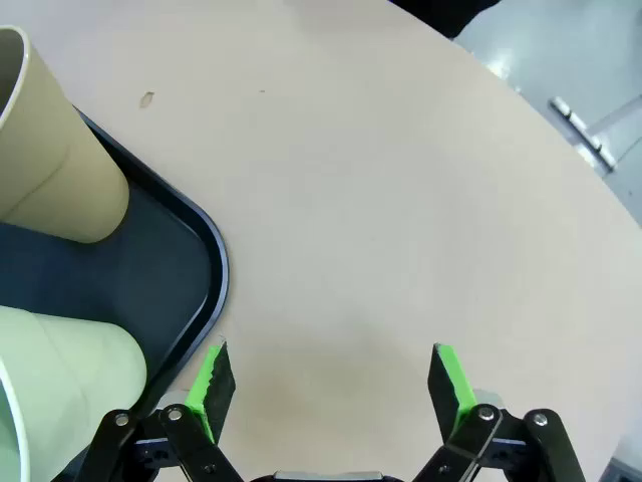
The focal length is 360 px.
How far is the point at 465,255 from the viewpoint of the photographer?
0.27 meters

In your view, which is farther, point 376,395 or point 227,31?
point 227,31

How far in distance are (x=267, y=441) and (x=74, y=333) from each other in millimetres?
147

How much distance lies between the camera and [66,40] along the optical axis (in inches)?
10.24

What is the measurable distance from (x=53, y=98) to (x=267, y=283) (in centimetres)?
17.6

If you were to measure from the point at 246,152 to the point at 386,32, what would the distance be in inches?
7.15

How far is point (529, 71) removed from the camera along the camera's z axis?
1.39 m

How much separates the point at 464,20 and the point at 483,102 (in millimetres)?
311

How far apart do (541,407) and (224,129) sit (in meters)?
0.35

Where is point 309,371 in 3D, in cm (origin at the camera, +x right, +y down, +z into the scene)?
(-0.9, 8.3, 24.1)

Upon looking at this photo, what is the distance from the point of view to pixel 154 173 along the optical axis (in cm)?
24.0

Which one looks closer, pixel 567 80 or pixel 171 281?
pixel 171 281

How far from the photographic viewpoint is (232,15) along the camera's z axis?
11.09 inches

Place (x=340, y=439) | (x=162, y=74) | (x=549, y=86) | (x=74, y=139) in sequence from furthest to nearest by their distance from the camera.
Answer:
(x=549, y=86)
(x=162, y=74)
(x=340, y=439)
(x=74, y=139)

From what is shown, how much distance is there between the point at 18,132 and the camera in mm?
98

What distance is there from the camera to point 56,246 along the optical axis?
229 mm

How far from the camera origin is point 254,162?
10.27 inches

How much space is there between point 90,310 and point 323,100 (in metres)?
0.24

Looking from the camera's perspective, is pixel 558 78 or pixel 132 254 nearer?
pixel 132 254

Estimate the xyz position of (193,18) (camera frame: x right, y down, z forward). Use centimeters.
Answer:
(-12.0, -21.6, 27.7)

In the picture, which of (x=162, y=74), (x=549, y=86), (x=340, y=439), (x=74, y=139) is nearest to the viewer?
(x=74, y=139)

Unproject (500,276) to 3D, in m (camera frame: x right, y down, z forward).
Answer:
(0.144, 0.021, 0.271)

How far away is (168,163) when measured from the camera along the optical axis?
25.3cm
